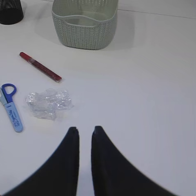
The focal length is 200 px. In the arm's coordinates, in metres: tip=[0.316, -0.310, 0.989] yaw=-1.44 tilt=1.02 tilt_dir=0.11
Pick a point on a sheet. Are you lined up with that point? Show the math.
Sheet: at (49, 103)
Where the gripper would land if it went straight down: (75, 189)
Offset right in the picture ≈ -0.056 m
Offset up in the picture ≈ 0.163 m
Picture right, in the arm's axes = (cos(yaw), sin(yaw)) = (cos(-1.44), sin(-1.44)) = (0.130, -0.991)
Picture up, in the arm's axes = (-sin(yaw), cos(yaw)) = (0.991, 0.130)
Move = offset right × picture right + offset up × picture up = -0.056 × (0.130, -0.991) + 0.163 × (0.991, 0.130) = (0.154, 0.077) m
New position = tip + move = (0.316, -0.310) + (0.154, 0.077) = (0.470, -0.233) m
Length of the move = √(0.154² + 0.077²) = 0.172 m
Lined up (within 0.02 m)? 0.172 ≥ 0.02, so no
